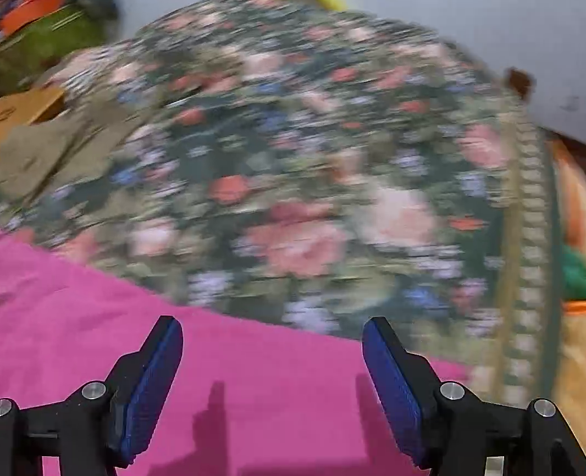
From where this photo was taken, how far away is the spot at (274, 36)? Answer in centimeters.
48.3 cm
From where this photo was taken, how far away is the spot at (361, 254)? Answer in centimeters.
22.4 cm
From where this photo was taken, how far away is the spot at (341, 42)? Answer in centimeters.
46.6 cm
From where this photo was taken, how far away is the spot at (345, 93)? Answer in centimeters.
37.9 cm
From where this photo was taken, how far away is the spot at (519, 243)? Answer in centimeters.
22.5 cm
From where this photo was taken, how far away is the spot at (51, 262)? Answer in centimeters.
19.7 cm
